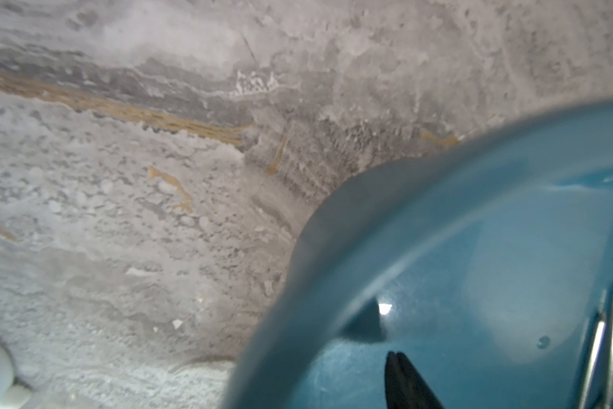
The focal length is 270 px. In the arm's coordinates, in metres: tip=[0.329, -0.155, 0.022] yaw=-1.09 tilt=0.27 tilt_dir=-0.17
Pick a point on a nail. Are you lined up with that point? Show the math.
Nail: pixel (600, 324)
Where the gripper would land: (328, 340)
Error right in the image ≈ 0.117 m
Error up in the image ≈ -0.001 m
Image right, in the arm's axes = (cos(yaw), sin(yaw)) = (cos(-1.09), sin(-1.09)) = (0.462, -0.887)
Image up, in the arm's axes = (-sin(yaw), cos(yaw)) = (0.887, 0.462)
Move = error right × image right + error up × image up = 0.117 × (0.462, -0.887) + (-0.001) × (0.887, 0.462) = (0.053, -0.104) m
Target = tip + move = (0.329, -0.155) + (0.053, -0.104) = (0.382, -0.259) m
Distance to move = √(0.053² + (-0.104)²) = 0.117 m
Lined up (within 0.02 m)? 0.117 ≥ 0.02, so no
